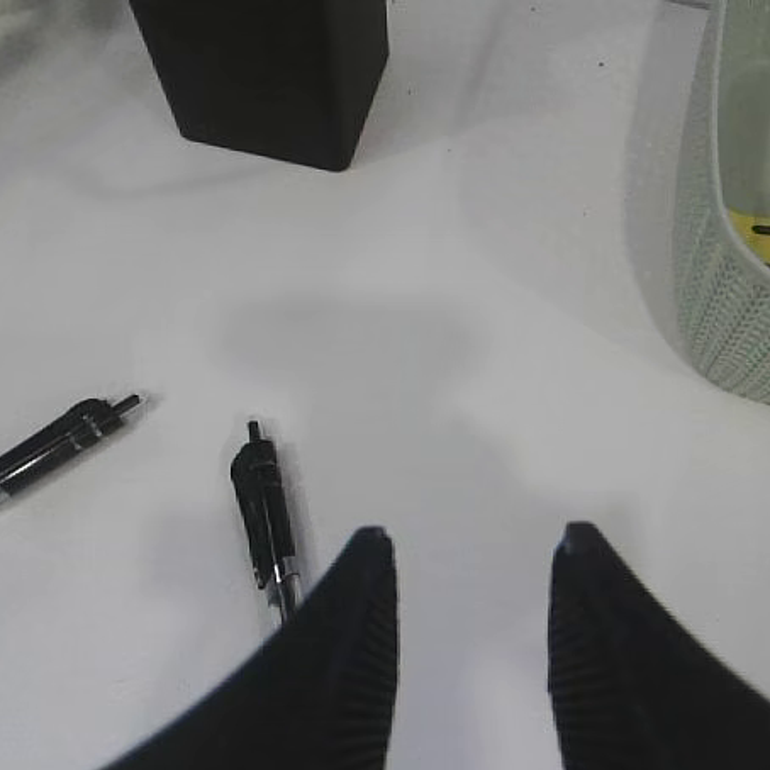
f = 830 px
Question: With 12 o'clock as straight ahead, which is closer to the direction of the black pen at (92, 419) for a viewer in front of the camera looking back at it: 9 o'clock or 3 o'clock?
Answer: 3 o'clock

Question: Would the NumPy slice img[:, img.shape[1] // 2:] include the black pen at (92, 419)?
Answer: no

